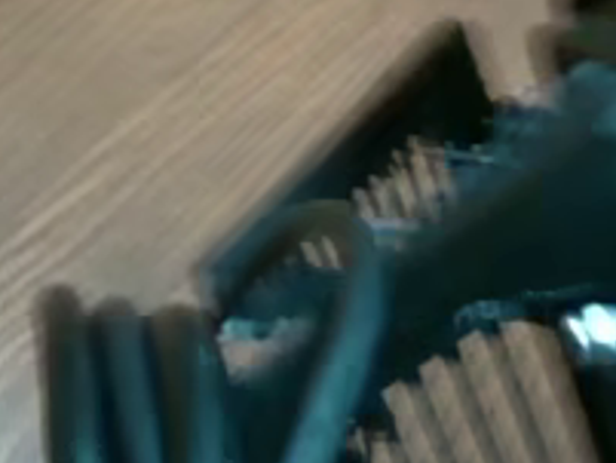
depth to the surface at (111,10):
55.9 cm
farther from viewpoint the surface at (41,280) vs the surface at (614,35):
The surface at (41,280)
distance camera to the surface at (4,44):
52.2 cm
farther of the surface at (99,268) and the surface at (488,197):
The surface at (99,268)
the surface at (243,164) depth:
51.5 cm
